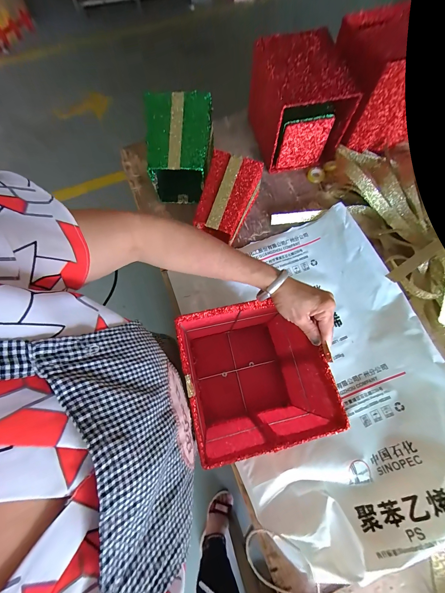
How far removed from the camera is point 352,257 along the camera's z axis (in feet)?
2.076

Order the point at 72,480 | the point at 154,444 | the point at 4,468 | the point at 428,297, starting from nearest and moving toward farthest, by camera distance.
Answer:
the point at 4,468 → the point at 72,480 → the point at 154,444 → the point at 428,297

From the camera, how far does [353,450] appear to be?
509 mm

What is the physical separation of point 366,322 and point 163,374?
0.561 metres

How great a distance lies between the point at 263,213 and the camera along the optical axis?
0.719m

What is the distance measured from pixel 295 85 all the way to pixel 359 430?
0.822 m

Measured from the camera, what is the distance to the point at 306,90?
1.913 feet

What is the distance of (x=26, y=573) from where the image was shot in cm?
12.0

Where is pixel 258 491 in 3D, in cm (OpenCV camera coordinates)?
(7.4, 39.9, 47.6)

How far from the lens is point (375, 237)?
0.663 m

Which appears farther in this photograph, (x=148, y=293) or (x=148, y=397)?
(x=148, y=293)

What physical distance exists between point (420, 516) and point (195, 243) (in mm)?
649

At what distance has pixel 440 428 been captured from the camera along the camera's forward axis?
1.596 ft

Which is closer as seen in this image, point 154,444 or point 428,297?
point 154,444

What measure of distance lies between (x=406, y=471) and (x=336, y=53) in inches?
38.67

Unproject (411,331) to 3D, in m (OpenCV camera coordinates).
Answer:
(0.442, 0.082, 0.555)

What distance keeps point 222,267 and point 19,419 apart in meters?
0.247

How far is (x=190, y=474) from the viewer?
0.782ft

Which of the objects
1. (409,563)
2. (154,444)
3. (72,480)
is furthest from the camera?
(409,563)

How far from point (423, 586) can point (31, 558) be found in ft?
2.386

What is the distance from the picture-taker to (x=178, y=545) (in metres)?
0.193

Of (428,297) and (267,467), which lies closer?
(267,467)

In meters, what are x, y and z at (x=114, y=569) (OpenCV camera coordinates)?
(-0.066, 0.169, 0.142)
